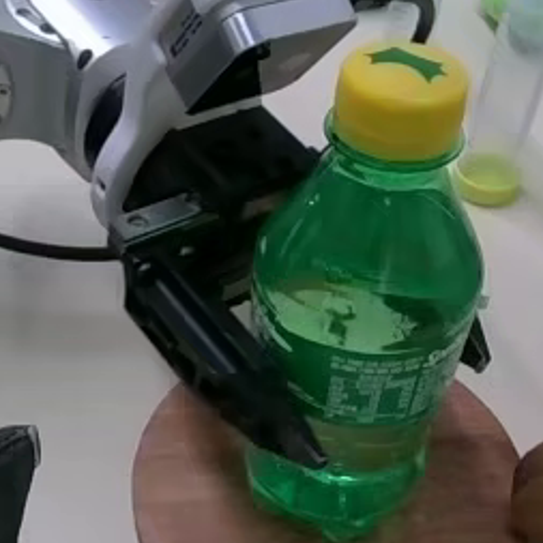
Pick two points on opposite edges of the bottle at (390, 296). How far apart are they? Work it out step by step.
True size ≈ 5.7 cm
Opposite edges: (256, 252), (470, 323)
Apparent size = √((470 - 256)² + (323 - 252)²) = 225 px
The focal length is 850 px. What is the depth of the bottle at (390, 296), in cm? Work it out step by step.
Depth = focal length × true size / apparent size = 850 × 5.7 / 225 = 21.5 cm
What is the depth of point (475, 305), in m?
0.215
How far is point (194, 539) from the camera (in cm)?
28.3
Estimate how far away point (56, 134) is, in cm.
29.7
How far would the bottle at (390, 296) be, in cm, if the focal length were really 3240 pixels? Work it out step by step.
Depth = focal length × true size / apparent size = 3240 × 5.7 / 225 = 82.1 cm
